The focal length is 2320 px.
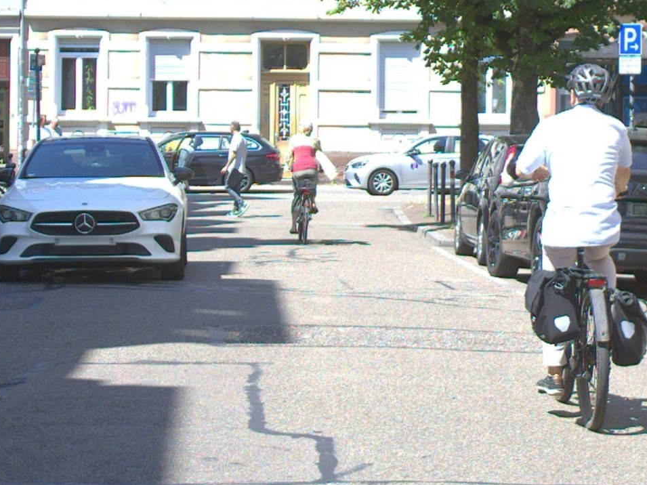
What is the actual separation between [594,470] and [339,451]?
125 centimetres

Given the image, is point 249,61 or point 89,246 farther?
point 249,61

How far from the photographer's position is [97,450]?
10725 millimetres

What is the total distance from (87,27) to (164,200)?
128 feet

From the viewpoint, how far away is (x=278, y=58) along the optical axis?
60448mm

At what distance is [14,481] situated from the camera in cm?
991

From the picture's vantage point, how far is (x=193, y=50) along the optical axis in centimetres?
6050

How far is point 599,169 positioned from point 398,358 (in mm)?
3378

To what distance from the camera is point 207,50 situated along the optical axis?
199ft

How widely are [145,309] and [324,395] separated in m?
5.63

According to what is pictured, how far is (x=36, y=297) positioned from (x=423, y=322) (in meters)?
3.99

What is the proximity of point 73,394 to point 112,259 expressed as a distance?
29.4 ft

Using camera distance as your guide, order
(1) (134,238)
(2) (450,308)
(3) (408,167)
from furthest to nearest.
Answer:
1. (3) (408,167)
2. (1) (134,238)
3. (2) (450,308)

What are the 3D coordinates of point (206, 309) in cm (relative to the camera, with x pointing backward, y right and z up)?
(-1826, -91, -52)

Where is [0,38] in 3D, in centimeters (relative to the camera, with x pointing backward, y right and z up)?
(-6032, -841, 526)

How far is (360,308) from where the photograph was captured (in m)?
18.3

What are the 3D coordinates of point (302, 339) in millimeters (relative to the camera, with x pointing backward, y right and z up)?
(-16057, -143, -666)

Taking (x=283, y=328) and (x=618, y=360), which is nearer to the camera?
(x=618, y=360)

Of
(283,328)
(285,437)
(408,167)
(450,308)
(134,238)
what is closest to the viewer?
(285,437)

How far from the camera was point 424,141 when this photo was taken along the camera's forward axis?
199 ft

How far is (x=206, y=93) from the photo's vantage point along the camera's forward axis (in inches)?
2388

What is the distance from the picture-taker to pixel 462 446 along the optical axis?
35.9 feet
